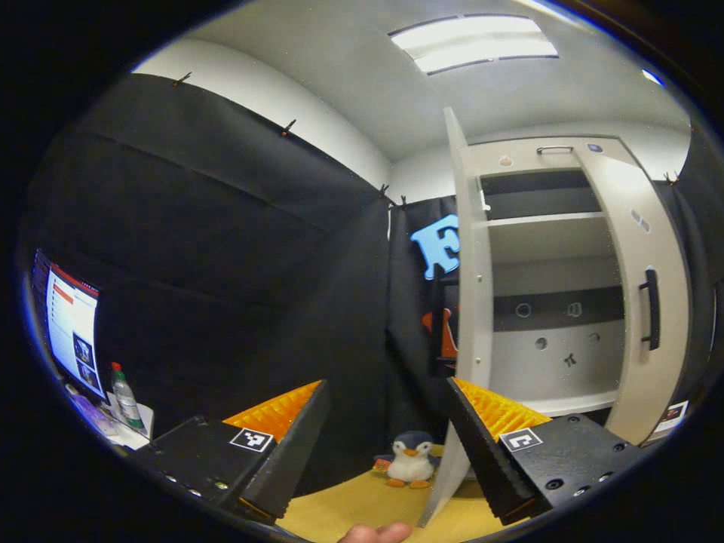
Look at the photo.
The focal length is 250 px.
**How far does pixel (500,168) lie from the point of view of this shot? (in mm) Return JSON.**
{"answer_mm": 485}

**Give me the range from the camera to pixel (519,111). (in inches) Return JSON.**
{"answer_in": 44.4}

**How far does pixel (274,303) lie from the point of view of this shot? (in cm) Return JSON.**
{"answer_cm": 75.9}

